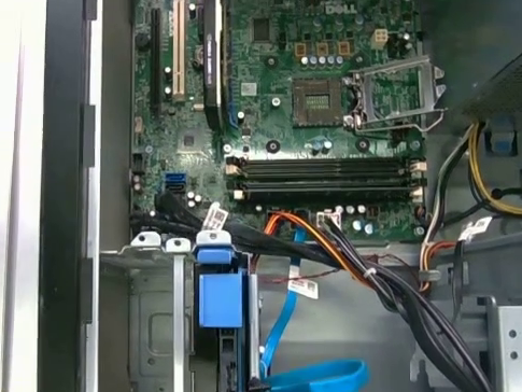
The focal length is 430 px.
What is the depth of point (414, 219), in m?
0.353
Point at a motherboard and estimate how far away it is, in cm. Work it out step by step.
Pixel: (274, 98)
Edge pixels: (133, 117), (418, 117)
Size in pixels = 418 − 133 = 285 px
True size ≈ 23.7 cm
Distance from the camera = focal length × true size / size in pixels = 430 × 23.7 / 285 = 35.8 cm
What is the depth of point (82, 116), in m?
0.212
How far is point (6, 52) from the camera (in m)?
0.407
